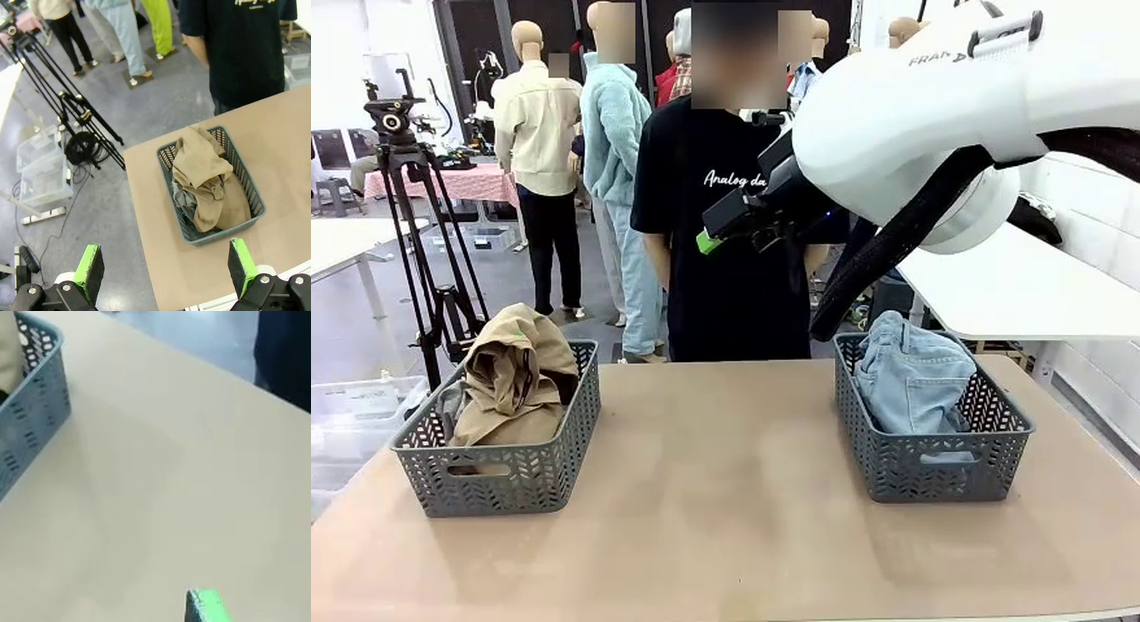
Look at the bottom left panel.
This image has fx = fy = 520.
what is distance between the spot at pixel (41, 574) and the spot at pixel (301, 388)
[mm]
396 millimetres
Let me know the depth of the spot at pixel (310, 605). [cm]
46.3 centimetres
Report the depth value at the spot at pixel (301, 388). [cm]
64.5 centimetres
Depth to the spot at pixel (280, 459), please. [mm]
531 millimetres
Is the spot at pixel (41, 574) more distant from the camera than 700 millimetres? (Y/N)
N
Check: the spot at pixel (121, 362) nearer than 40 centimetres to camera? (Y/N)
N
